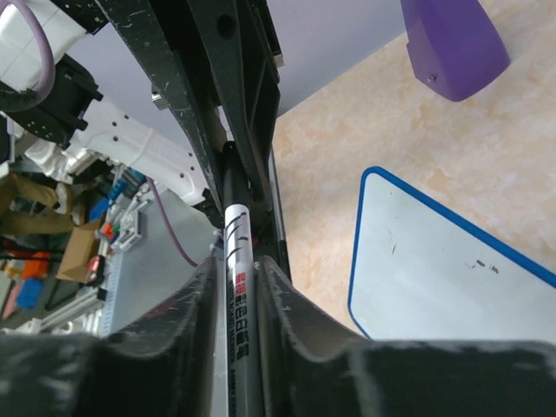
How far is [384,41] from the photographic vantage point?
0.754m

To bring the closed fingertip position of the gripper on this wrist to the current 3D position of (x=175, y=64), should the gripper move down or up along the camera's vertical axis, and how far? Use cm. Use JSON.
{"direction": "up", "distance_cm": 8.3}

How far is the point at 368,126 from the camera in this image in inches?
24.77

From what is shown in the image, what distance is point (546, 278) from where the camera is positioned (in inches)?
8.87

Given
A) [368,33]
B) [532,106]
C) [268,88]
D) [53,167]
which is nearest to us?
[268,88]

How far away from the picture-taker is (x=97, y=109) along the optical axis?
45.9cm

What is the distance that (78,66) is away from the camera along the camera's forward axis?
444 mm

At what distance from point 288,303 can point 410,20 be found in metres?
0.518

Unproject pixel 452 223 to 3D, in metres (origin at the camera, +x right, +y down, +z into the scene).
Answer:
(0.124, 0.011, 0.277)

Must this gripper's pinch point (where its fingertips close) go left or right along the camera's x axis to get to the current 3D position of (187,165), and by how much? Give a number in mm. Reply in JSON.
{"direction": "left", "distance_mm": 117}

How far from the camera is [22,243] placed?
3.147 metres

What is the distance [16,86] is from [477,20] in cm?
53.9

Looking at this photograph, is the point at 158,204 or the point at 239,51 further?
the point at 158,204

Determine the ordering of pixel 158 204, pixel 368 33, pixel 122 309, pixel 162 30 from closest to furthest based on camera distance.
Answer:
pixel 162 30, pixel 368 33, pixel 122 309, pixel 158 204

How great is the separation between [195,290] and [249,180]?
8.2 cm

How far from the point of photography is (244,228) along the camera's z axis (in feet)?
0.486

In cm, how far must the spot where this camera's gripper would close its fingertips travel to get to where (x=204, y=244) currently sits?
60.8

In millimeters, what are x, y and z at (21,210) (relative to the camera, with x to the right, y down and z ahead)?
(-2173, 18, 2999)

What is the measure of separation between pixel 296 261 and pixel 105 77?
0.531 metres

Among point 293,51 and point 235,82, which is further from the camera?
point 293,51

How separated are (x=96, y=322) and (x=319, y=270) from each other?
0.592m

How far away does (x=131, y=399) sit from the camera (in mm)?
38

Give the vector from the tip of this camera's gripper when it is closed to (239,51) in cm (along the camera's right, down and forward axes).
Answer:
(-0.1, -8.8, 1.0)

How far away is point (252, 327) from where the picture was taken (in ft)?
0.394

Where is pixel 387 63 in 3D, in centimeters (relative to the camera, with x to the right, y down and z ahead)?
(19.1, -25.3, 67.2)

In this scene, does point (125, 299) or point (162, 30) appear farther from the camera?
point (125, 299)

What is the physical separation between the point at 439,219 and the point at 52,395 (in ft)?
0.958
